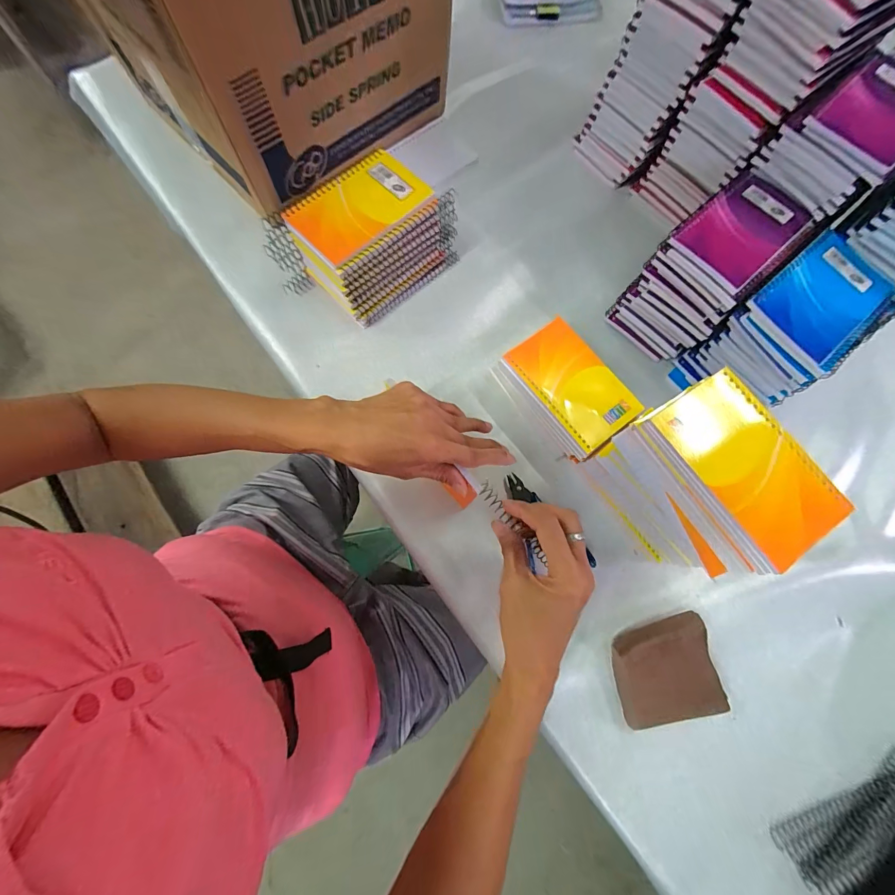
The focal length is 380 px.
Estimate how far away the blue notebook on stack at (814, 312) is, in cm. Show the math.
Endpoints: (860, 257), (779, 346)
True size: about 11.2 cm
Size in pixels = sqrt((860 - 779)^2 + (346 - 257)^2) = 120 px
Depth = focal length * true size / size in pixels = 380 * 11.2 / 120 = 35.5 cm
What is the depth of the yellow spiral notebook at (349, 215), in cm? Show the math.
Endpoints: (306, 243), (407, 167)
True size: about 12.4 cm
Size in pixels = sqrt((407 - 306)^2 + (243 - 167)^2) = 126 px
Depth = focal length * true size / size in pixels = 380 * 12.4 / 126 = 37.4 cm
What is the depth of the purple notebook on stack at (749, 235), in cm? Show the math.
Endpoints: (781, 189), (706, 270)
True size: about 10.9 cm
Size in pixels = sqrt((781 - 706)^2 + (270 - 189)^2) = 110 px
Depth = focal length * true size / size in pixels = 380 * 10.9 / 110 = 37.7 cm
